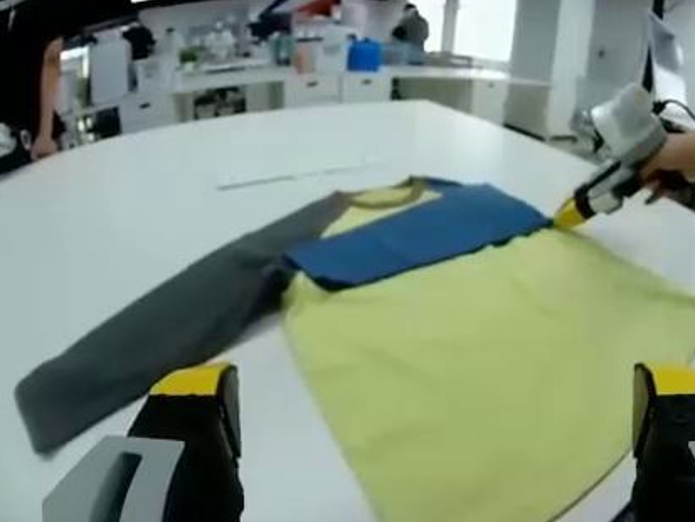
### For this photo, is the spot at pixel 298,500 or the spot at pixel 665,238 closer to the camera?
The spot at pixel 298,500.

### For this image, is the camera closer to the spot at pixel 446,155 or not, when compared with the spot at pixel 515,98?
Yes.

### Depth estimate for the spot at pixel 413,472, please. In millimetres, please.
Around 180 mm.

